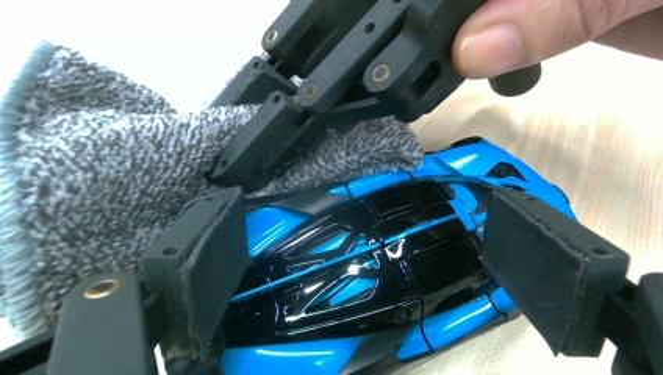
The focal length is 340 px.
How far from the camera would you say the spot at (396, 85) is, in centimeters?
8.1 centimeters
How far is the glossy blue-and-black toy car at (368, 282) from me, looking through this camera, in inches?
3.7 inches
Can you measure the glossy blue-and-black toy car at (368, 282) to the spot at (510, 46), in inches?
2.7 inches
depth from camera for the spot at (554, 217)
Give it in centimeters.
7.0 centimeters
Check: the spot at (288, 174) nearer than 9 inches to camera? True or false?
True
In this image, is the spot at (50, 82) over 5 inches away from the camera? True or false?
False
